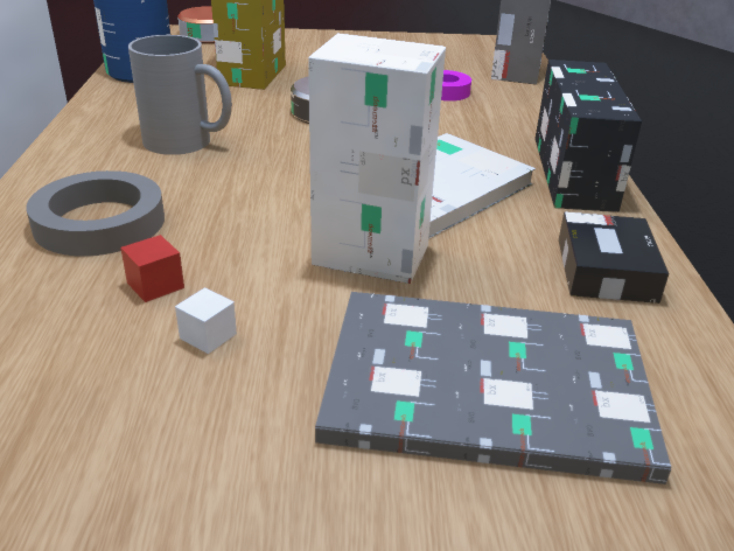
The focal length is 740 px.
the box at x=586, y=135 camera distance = 66.4 cm
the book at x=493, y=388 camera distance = 47.3 cm
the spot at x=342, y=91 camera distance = 52.1 cm
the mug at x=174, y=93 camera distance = 74.4 cm
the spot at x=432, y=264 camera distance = 61.8 cm
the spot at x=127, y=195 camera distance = 68.1 cm
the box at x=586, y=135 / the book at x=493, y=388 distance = 30.0 cm
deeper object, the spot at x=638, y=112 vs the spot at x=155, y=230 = the spot at x=638, y=112
